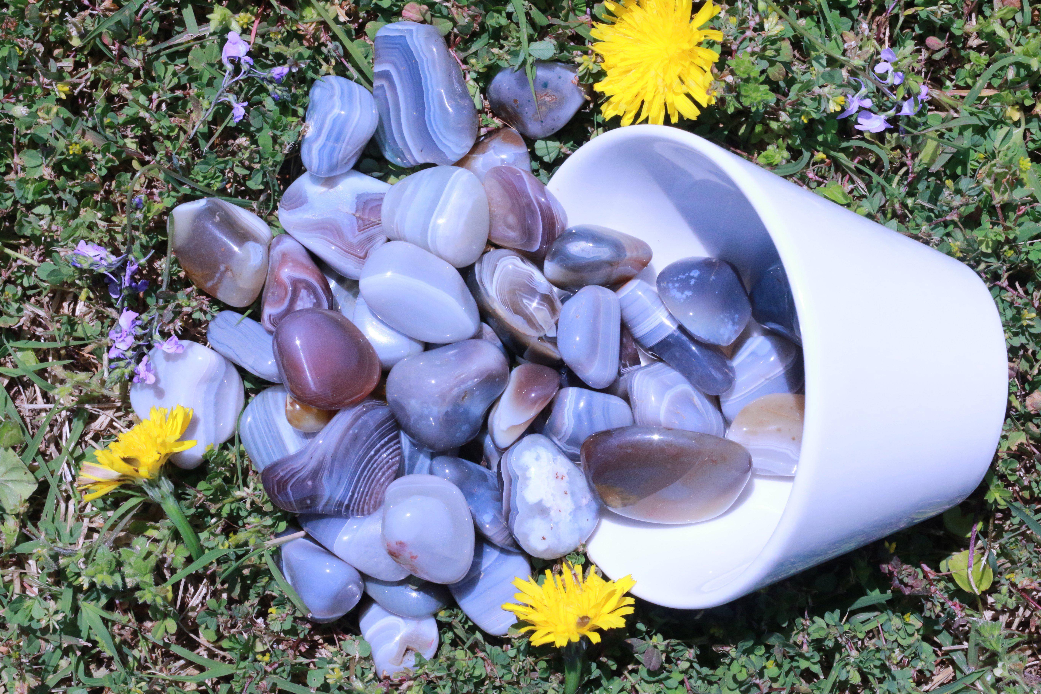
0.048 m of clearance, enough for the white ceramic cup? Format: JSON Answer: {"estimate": false}
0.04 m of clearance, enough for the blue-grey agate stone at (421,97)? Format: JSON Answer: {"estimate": true}
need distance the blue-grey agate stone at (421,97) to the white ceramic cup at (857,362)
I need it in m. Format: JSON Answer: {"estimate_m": 0.115}
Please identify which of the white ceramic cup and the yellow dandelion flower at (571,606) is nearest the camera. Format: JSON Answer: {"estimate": "white ceramic cup"}
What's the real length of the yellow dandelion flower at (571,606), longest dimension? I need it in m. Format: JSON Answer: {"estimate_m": 0.027}
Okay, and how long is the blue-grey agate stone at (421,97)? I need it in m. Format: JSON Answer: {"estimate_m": 0.033}
